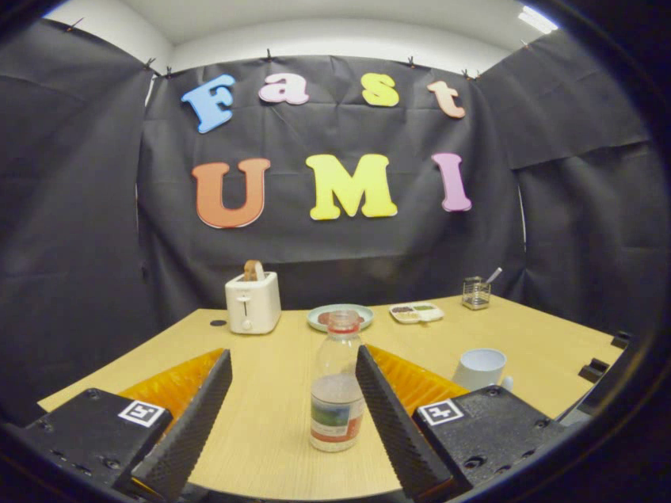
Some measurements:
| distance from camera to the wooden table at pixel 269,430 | 28.4 centimeters. |
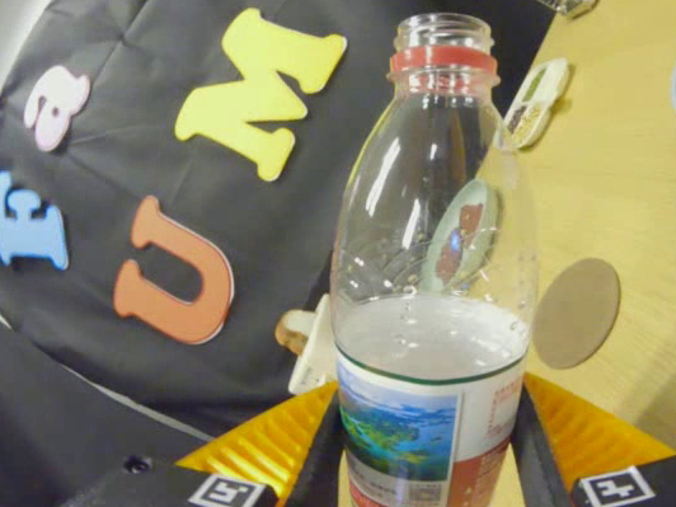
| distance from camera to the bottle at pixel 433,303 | 9.8 centimeters. |
